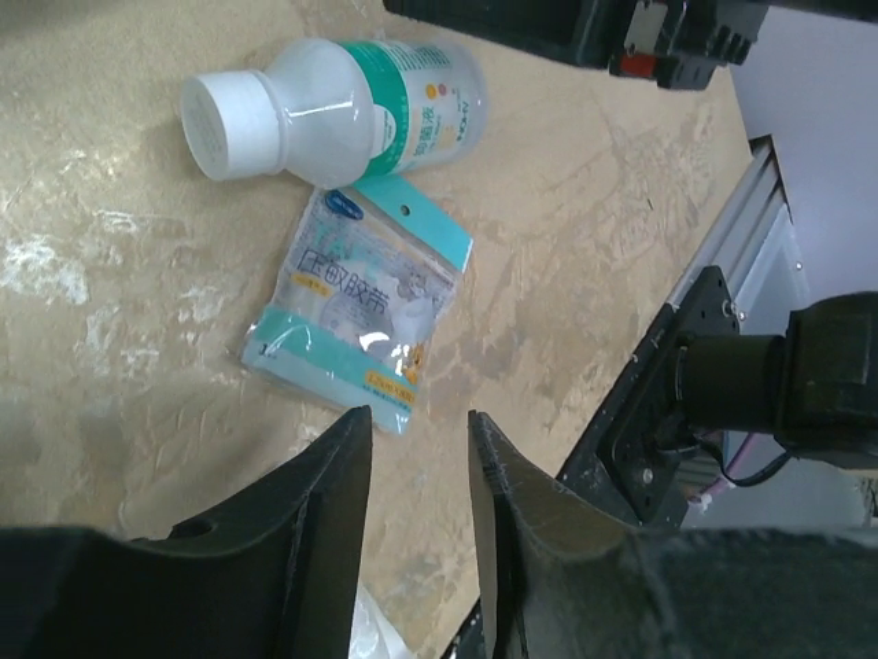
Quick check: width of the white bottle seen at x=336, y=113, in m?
It measures about 0.042 meters.
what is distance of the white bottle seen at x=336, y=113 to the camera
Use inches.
Depth: 6.2 inches.
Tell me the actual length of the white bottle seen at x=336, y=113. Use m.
I'd put the white bottle seen at x=336, y=113 at 0.103 meters.
